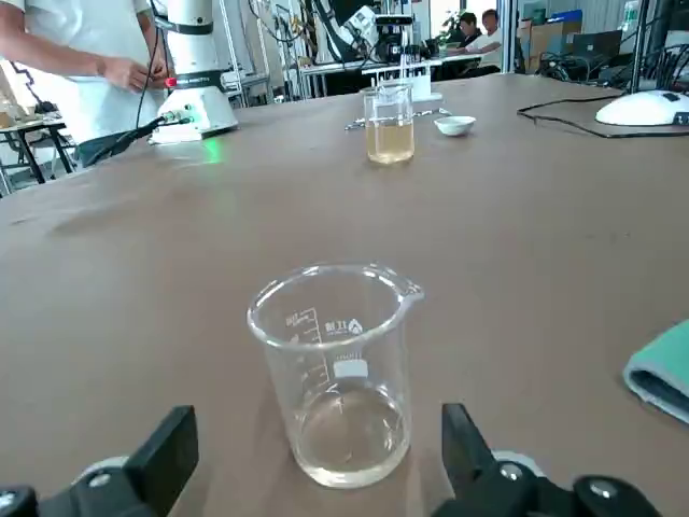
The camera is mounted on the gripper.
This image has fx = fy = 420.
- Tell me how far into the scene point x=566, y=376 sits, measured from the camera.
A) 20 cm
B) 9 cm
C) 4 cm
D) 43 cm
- A
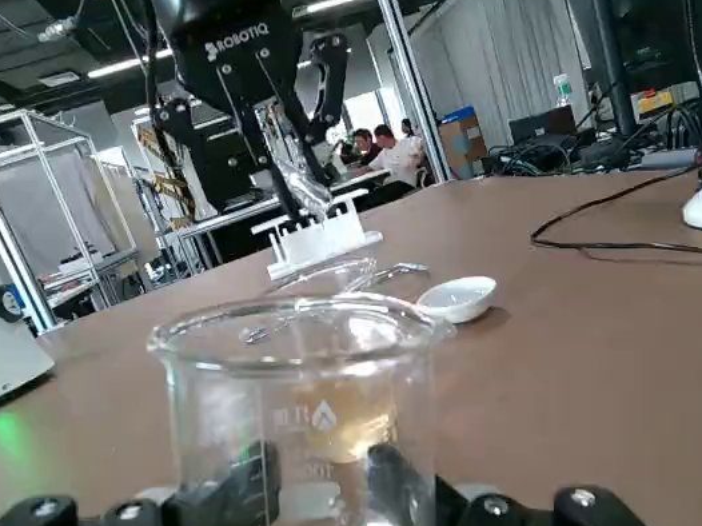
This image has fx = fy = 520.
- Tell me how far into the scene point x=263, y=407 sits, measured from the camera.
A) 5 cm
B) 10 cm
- B
